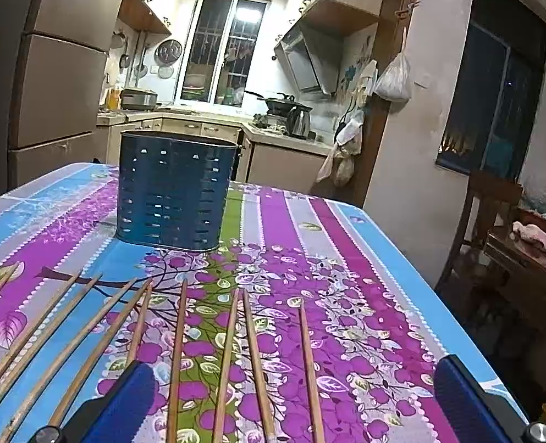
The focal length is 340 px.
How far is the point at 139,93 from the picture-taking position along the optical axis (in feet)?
9.11

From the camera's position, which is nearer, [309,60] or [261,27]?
[309,60]

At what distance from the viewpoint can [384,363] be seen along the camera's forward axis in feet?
0.93

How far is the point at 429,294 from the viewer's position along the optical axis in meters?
0.45

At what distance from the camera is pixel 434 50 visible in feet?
4.76

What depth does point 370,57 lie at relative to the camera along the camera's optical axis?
1.68m

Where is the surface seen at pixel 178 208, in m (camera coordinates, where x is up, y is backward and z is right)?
(0.018, -0.412, -0.118)

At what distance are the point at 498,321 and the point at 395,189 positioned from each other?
91.6 cm

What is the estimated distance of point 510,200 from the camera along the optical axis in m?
1.70

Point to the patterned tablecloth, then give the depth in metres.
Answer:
(348, 259), 0.515 metres

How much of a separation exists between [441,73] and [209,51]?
267.6cm

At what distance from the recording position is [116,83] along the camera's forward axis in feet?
9.12

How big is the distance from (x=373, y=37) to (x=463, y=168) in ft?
3.11

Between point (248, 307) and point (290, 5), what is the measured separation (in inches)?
127.75

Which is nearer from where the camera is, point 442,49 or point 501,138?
point 442,49

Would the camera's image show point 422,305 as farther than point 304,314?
Yes

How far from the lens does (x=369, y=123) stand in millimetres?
1608

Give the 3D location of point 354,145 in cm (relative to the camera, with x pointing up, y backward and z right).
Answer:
(39.0, -164.0, 40.4)
